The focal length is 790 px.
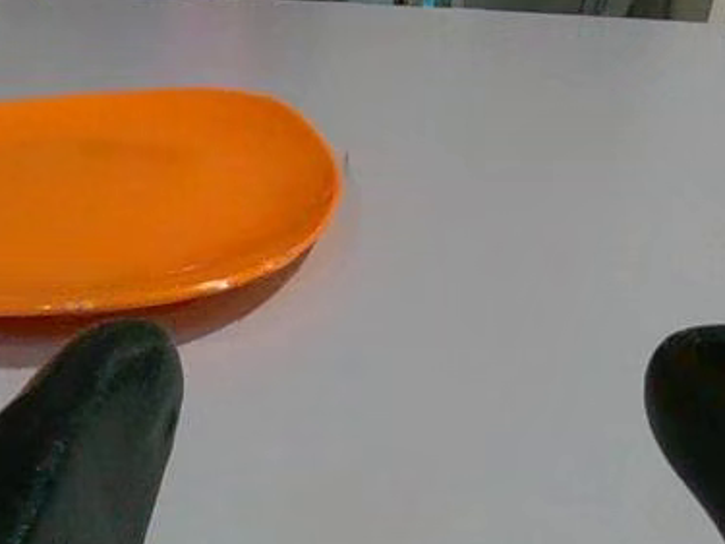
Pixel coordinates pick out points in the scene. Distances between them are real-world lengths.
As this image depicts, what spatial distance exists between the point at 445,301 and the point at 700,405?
0.203m

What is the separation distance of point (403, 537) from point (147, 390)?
0.119 meters

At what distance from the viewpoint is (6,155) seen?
14.78 inches

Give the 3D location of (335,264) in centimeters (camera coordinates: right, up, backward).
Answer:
(-1.1, 0.3, -31.4)

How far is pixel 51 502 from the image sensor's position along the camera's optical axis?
6.4cm

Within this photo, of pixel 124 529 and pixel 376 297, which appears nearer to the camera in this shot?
pixel 124 529

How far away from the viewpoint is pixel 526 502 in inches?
8.03

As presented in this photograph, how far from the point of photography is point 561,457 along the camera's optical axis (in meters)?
0.220

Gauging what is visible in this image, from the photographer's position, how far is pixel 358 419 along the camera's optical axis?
232mm

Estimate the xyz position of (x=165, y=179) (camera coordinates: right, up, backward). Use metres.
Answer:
(-0.091, 0.042, -0.360)

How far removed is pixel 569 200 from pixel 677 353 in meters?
0.300

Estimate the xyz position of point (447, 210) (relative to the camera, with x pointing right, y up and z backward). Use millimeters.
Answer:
(39, 28, -364)

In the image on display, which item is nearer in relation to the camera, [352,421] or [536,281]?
[352,421]

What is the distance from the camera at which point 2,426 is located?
0.231 ft

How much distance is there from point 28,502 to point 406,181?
1.110 feet

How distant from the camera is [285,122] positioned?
1.315ft

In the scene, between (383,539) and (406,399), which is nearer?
(383,539)

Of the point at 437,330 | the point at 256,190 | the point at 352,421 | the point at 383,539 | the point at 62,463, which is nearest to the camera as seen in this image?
the point at 62,463

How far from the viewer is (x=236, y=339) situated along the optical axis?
26.4 cm

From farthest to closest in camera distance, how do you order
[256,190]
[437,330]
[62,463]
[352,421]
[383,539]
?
[256,190] → [437,330] → [352,421] → [383,539] → [62,463]

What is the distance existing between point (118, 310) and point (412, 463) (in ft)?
0.363

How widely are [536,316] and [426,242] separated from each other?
0.216ft

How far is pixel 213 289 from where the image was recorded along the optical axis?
9.82 inches
